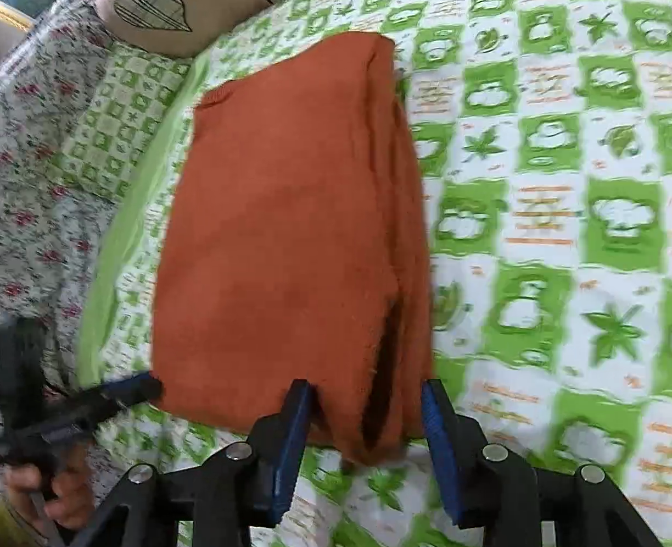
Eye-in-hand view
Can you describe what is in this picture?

A rust-orange cloth lies on a green and white patterned sheet, with black and blue gripper fingers in front of it and a hand holding another gripper at the left.

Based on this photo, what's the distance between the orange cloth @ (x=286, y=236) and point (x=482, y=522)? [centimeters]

It's about 15.2 cm.

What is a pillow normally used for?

Resting your head

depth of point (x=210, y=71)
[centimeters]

Maybe 45.0 cm.

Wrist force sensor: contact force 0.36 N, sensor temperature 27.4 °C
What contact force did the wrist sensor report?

0.36 N

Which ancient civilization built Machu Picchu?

The Inca

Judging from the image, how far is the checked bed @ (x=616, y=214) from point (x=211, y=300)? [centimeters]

21.9 cm or so.

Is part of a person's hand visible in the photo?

Yes, part of a hand can be seen at the lower left.

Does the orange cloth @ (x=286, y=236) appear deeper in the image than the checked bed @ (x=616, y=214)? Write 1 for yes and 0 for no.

1

